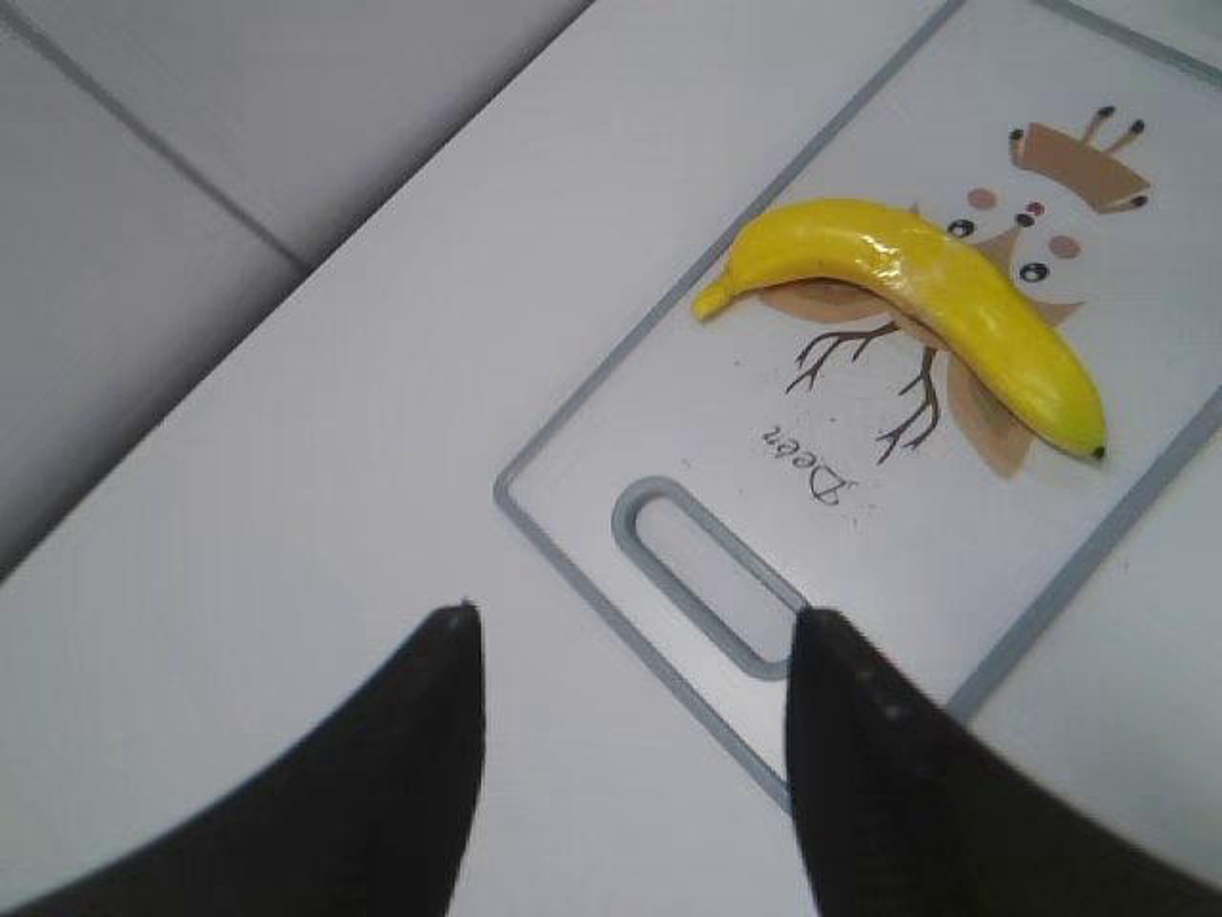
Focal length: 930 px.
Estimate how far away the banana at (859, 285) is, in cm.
40.1
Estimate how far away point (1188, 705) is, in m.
0.351
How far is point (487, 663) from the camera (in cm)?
44.6
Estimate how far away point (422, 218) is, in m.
0.552
